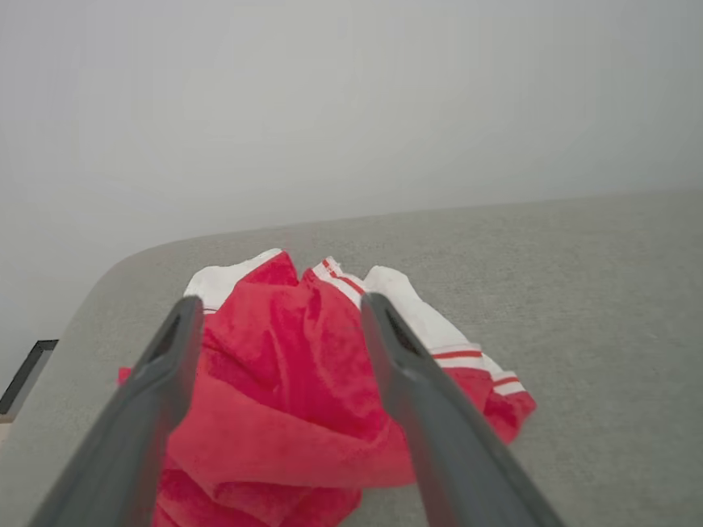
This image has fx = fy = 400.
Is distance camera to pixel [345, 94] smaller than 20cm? No
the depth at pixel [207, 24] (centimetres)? That's 36.9cm.
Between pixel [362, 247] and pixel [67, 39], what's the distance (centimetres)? They're about 37.1cm apart.
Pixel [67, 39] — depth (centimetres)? I'd say 35.3cm.
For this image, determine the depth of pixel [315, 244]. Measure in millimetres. I'd estimate 344mm.
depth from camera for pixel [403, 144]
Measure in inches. That's 19.4in.
